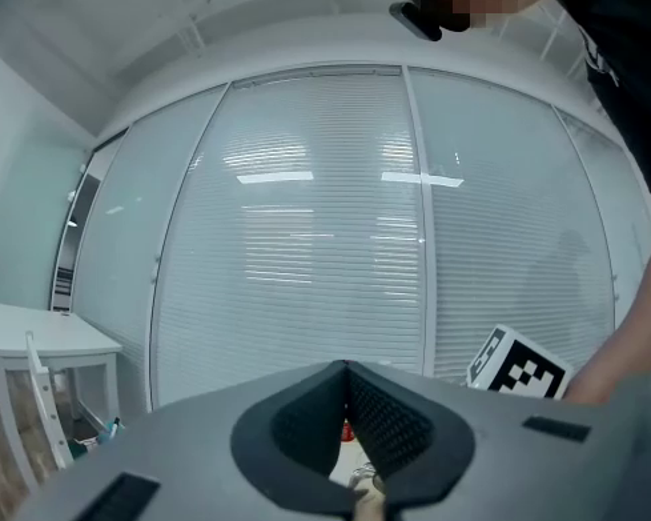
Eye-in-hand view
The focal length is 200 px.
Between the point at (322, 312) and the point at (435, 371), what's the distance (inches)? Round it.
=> roughly 17in
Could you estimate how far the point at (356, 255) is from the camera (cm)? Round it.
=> roughly 69cm
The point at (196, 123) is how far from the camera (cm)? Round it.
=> roughly 102cm
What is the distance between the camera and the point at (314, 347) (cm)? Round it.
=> roughly 64cm
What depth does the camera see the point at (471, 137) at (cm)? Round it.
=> roughly 72cm
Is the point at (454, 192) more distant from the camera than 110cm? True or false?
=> false
